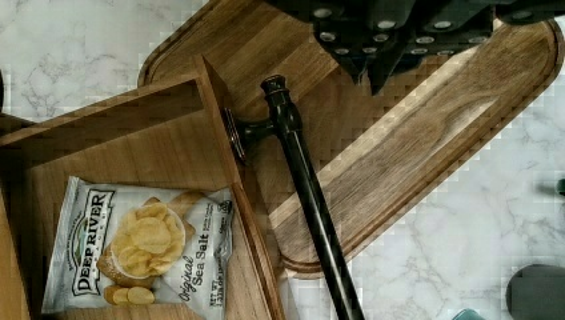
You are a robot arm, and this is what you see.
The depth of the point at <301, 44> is 0.450 m.
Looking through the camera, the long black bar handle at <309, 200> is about 0.363 m away.
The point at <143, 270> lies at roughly 0.370 m from the camera.
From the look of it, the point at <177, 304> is 0.411 m from the camera.
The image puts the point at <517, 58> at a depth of 0.426 m.
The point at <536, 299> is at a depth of 0.372 m.
